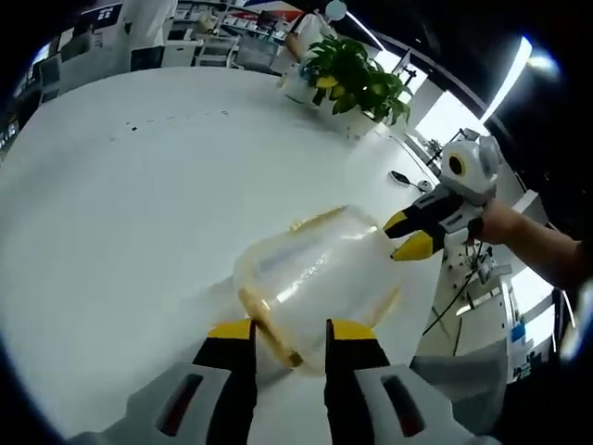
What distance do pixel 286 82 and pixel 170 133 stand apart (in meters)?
0.615

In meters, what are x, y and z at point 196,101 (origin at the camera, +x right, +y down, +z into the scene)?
(-0.240, -0.315, 0.364)

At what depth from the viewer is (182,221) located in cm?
19.7

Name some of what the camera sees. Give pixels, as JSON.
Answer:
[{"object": "white table", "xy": [120, 212]}]

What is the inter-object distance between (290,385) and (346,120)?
65.3cm

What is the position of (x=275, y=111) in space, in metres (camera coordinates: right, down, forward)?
(-0.054, -0.337, 0.489)

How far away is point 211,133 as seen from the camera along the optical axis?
1.017 ft

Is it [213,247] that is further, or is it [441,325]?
[441,325]

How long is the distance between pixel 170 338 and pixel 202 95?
54.8 centimetres

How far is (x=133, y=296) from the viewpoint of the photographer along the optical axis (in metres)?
0.129

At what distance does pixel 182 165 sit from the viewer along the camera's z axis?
24.0cm

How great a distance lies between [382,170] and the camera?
58.7 cm

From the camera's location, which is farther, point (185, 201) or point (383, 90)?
point (383, 90)

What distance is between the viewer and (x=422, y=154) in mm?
2806

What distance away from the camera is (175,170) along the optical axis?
0.230 meters

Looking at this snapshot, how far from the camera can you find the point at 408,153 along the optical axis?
44.83 inches

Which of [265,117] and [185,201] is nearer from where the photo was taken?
[185,201]

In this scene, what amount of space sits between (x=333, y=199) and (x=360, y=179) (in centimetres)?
15.9
